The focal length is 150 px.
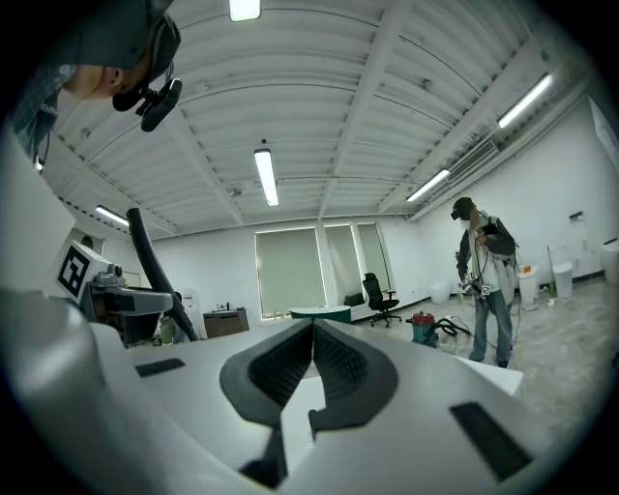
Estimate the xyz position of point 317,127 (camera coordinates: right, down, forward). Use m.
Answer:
(0.046, -1.483, 1.514)

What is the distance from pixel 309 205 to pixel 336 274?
71.78 inches

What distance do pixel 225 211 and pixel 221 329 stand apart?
2.498 metres

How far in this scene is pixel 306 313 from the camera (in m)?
2.569

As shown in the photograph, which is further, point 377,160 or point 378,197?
point 378,197

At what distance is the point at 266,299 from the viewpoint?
3.209m

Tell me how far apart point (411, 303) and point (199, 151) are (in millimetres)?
5403

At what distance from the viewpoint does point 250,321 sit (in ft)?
9.678

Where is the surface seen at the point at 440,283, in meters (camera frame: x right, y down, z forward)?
(3.419, 1.009, 3.152)

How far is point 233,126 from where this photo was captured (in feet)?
4.144

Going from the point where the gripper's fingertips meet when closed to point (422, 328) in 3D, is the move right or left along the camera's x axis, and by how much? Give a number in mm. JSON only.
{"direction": "right", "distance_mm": 1414}

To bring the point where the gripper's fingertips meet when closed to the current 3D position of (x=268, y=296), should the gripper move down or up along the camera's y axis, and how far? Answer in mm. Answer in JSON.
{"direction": "down", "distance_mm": 1116}

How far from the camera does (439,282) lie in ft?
10.887

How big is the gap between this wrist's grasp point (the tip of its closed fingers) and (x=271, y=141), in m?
2.128

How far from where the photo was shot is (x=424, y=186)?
2484mm

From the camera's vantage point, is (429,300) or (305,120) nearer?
(305,120)

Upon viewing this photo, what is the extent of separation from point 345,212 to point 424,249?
285.1 cm

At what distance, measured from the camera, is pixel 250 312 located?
118.16 inches

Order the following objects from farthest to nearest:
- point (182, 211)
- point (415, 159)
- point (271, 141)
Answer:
point (182, 211) → point (415, 159) → point (271, 141)

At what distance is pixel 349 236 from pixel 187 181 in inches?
149.39

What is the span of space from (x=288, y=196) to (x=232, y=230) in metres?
1.740

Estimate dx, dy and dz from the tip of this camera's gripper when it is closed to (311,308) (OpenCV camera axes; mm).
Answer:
(-38, 1315, 2942)

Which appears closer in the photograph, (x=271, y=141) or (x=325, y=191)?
(x=271, y=141)

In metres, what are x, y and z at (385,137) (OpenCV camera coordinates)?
(1.044, -1.592, 1.717)

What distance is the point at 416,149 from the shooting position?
74.77 inches

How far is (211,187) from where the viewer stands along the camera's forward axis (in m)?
1.871

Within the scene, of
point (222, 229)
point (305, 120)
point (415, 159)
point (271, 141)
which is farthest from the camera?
point (222, 229)
